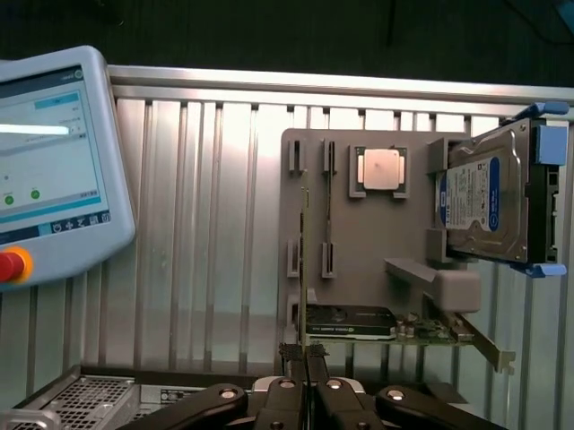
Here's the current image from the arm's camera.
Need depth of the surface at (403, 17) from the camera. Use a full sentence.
The estimated depth of the surface at (403, 17) from the camera is 1260 millimeters.
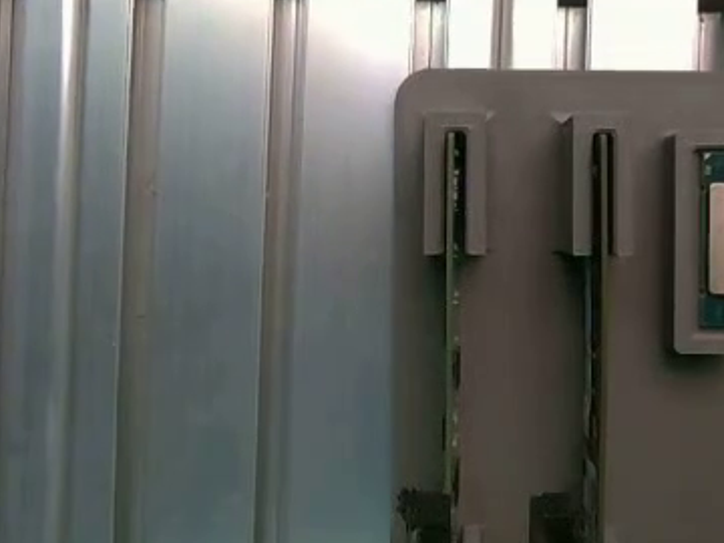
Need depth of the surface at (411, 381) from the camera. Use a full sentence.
The estimated depth of the surface at (411, 381) from the camera is 219 millimeters.
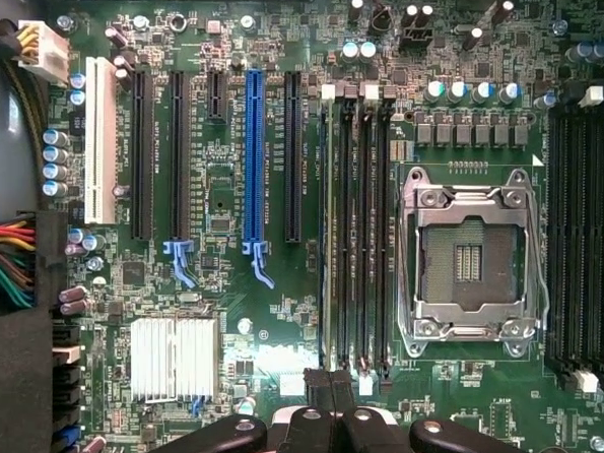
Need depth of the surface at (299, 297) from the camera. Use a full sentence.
The estimated depth of the surface at (299, 297) from the camera is 220 millimeters.
